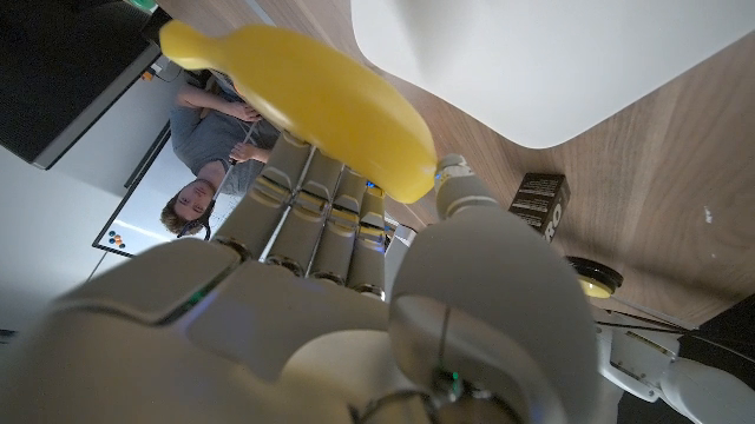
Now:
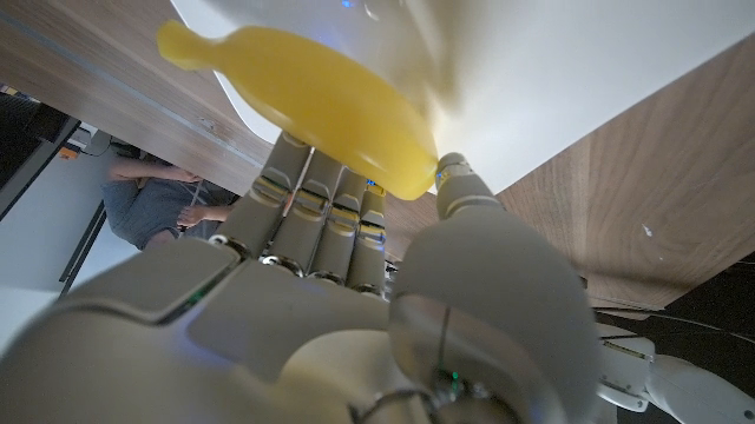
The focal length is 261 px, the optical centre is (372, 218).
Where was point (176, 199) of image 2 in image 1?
[231, 135]
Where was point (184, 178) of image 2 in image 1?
[241, 116]
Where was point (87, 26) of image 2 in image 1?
out of view
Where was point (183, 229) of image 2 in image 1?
[233, 162]
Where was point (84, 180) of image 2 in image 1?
[154, 102]
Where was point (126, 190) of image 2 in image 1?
[190, 116]
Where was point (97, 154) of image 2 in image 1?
[168, 80]
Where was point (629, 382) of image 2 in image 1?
[644, 371]
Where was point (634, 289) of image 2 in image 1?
[672, 295]
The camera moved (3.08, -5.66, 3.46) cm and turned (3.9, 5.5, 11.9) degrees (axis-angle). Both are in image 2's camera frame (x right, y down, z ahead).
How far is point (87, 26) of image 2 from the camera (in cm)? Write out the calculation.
In image 1: out of view, so can't triangulate
Depth by eye ≈ 19.0 cm
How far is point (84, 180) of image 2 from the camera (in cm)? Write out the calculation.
In image 1: (154, 102)
Lens distortion: small, but non-square pixels can throw off triangulation
Depth by eye ≈ 148.1 cm
